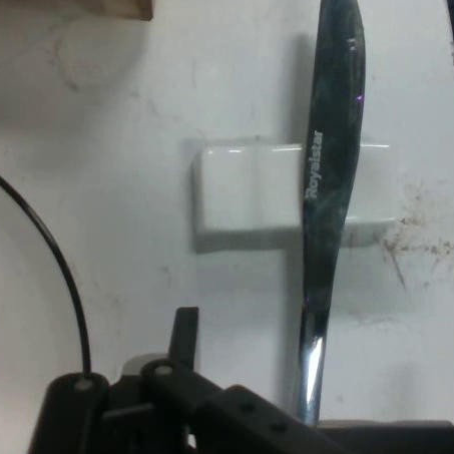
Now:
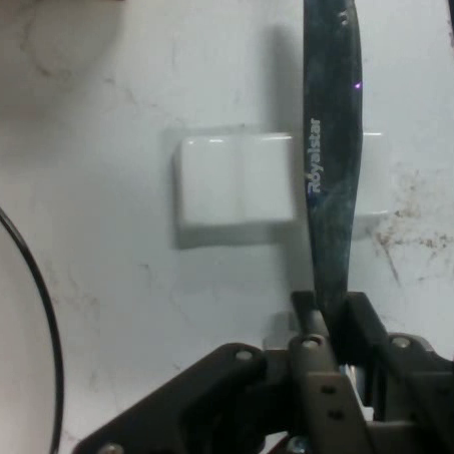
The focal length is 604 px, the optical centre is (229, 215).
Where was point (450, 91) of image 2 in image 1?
[453, 107]
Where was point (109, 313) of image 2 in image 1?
[131, 313]
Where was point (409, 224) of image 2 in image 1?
[415, 232]
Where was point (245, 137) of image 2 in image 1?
[261, 148]
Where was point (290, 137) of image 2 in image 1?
[300, 149]
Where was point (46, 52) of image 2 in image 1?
[74, 67]
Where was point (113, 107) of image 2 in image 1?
[137, 119]
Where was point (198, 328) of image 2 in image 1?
[215, 328]
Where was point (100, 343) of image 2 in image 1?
[122, 341]
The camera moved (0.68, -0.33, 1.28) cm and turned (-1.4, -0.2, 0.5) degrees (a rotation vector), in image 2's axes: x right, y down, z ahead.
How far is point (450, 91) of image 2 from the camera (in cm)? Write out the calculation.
Same point in image 1: (453, 107)
Lens distortion: small
With the camera's turn undone = (453, 107) rotated by (1.4, 0.2, -0.5) degrees = (455, 90)
Parallax in x = 455 - 450 = 5 px, too small to triangulate
Estimated depth ≈ 22.4 cm
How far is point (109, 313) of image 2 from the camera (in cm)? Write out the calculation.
Same point in image 1: (131, 313)
Lens distortion: small
With the camera's turn undone = (131, 313) rotated by (1.4, 0.2, -0.5) degrees = (134, 299)
Parallax in x = 134 - 109 = 25 px
Pixels from centre = 134 - 229 = -95 px
Depth = (focal length × move right - pixels from centre × move ahead) / parallax = (604 × 0.68 - (-95) × 1.28) / 25 = (410.72 - (-121.6)) / 25 = 532.32 / 25 = 21.3 cm
